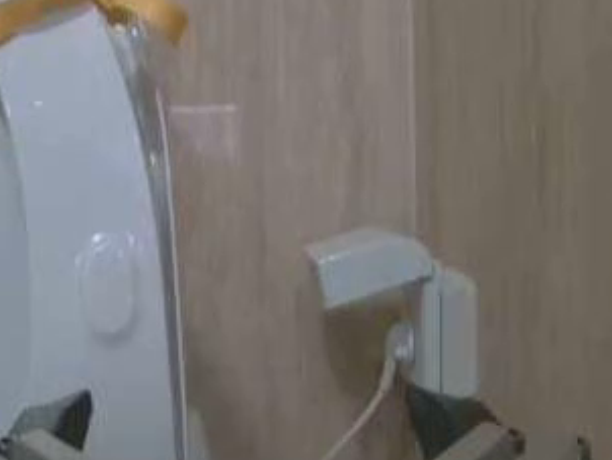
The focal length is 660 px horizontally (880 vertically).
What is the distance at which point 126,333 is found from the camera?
365 millimetres

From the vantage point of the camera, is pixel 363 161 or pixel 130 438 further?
pixel 363 161

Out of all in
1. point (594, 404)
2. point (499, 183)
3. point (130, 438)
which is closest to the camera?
point (130, 438)

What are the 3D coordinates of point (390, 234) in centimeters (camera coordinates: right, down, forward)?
(8.3, 0.2, 69.1)

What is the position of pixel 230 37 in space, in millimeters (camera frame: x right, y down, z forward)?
(-85, -159, 710)

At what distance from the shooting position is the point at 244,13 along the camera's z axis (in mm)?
714

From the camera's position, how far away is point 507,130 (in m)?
0.628

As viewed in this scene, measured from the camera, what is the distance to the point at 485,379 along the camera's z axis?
2.247 feet

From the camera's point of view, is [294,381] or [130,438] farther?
[294,381]

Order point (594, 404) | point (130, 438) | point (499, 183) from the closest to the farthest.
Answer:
1. point (130, 438)
2. point (594, 404)
3. point (499, 183)

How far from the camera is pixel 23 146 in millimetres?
378

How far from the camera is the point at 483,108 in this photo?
2.194 ft

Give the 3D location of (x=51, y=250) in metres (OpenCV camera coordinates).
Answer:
(-0.149, 0.008, 0.368)

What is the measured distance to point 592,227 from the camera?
0.513 m

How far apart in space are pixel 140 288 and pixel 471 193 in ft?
1.395

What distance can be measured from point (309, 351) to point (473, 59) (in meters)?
0.283

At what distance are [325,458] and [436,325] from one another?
0.539 feet

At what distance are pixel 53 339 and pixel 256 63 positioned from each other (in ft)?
1.338

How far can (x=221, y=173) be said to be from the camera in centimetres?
70.8

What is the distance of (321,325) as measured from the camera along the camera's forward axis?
721 mm

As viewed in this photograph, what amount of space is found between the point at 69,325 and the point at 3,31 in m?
0.146

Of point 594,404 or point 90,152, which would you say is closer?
point 90,152

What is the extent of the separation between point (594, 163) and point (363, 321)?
288 mm
